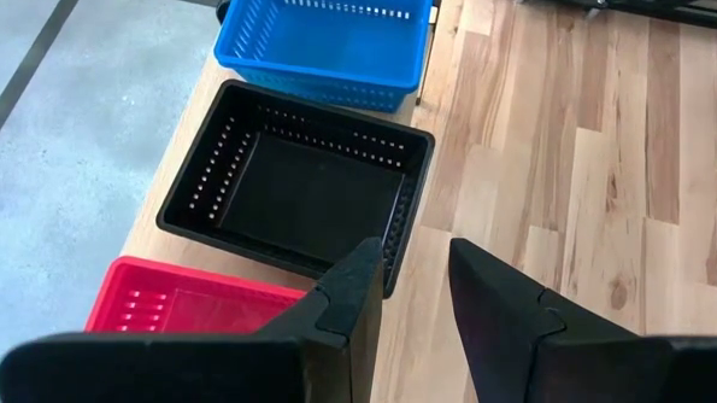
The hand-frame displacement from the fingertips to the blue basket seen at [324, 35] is three inches left, three inches up and eleven inches forward.
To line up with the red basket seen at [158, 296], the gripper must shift left.
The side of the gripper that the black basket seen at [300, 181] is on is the left.
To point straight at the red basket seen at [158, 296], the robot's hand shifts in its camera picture down.
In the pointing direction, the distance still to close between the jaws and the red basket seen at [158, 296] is five inches.
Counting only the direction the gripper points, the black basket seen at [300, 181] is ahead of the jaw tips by eight inches.
